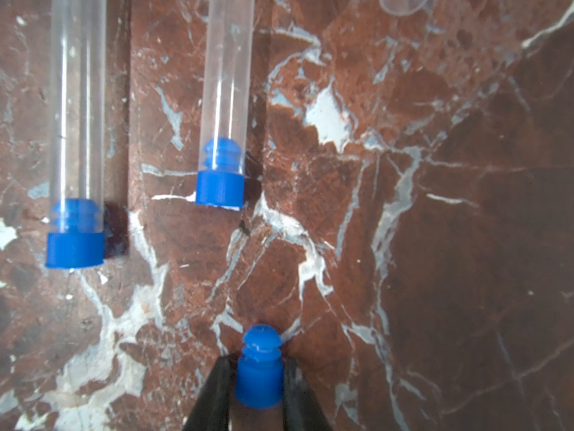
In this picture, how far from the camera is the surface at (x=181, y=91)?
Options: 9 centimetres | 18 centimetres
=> 9 centimetres
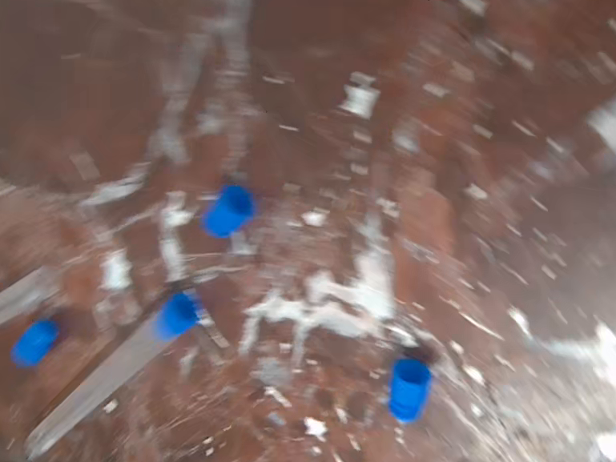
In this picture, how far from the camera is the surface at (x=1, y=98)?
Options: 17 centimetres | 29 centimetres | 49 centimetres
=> 29 centimetres
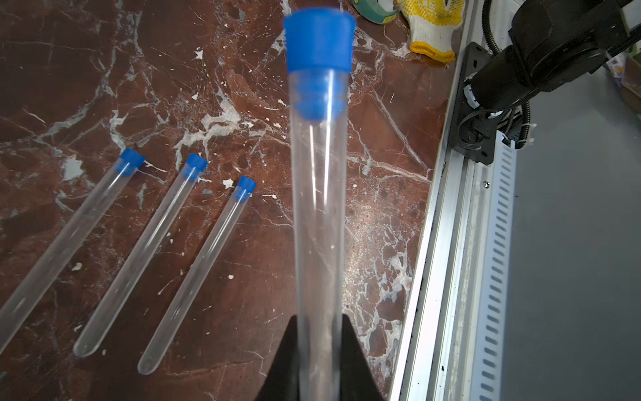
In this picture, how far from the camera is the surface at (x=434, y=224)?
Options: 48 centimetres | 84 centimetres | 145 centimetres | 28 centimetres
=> 28 centimetres
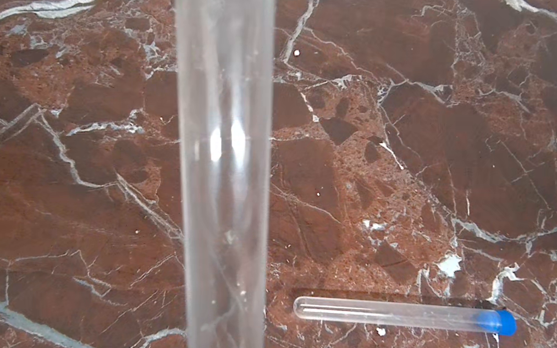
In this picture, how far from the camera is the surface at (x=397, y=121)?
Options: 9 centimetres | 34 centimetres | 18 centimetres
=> 34 centimetres
